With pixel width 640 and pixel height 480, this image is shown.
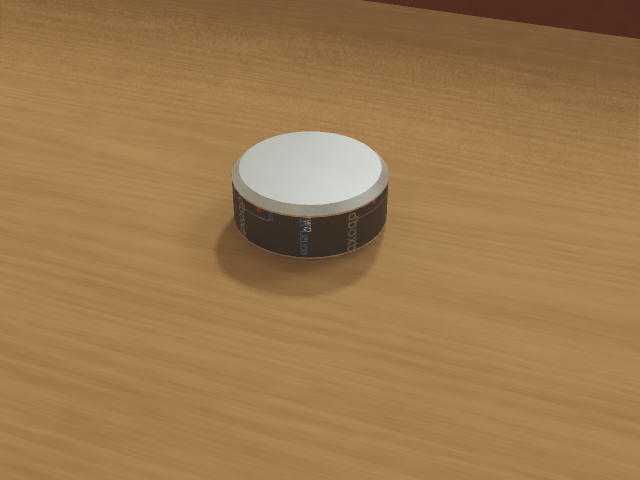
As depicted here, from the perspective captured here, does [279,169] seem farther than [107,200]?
No

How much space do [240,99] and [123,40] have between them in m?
0.140

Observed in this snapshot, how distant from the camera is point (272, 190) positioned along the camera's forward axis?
1.595 ft

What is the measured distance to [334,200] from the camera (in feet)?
1.570

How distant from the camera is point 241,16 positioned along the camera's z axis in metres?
0.769

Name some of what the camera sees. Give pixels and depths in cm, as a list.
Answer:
- can [310,195]: 48.2 cm

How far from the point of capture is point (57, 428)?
15.66 inches

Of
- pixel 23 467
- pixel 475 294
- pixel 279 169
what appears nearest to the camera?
pixel 23 467

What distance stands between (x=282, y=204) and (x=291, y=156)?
0.154 ft

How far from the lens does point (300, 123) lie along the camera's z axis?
61.9 centimetres

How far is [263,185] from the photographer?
0.490 meters

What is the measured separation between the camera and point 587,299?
18.47 inches

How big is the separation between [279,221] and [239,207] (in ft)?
0.097

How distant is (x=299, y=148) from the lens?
52.2cm

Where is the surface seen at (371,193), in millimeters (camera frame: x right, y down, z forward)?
(27, -24, 488)

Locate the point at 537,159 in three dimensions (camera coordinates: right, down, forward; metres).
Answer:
(0.135, -0.050, 0.582)

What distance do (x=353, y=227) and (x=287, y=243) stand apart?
3.5cm

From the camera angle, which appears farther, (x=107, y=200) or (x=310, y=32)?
(x=310, y=32)
